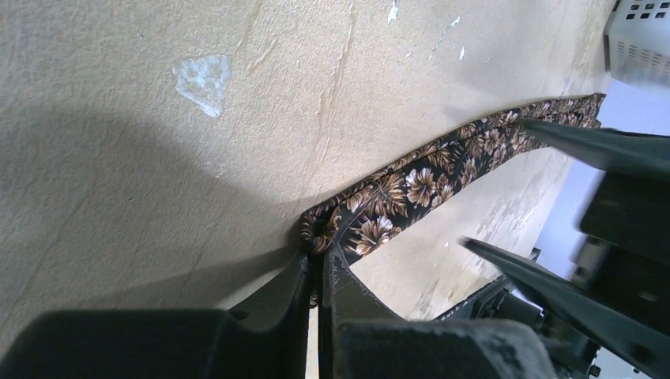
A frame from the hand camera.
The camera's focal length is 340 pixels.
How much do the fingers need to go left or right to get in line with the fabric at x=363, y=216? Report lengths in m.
right 0.019 metres
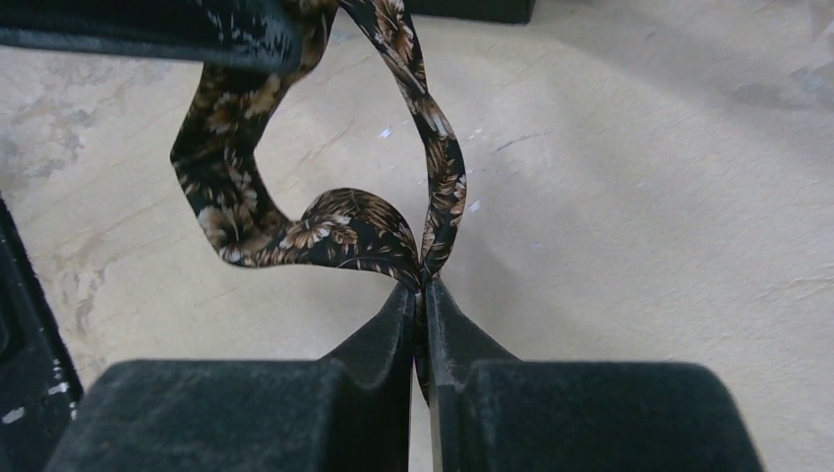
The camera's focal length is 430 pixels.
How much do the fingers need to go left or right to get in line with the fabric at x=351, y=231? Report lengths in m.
left 0.022 metres
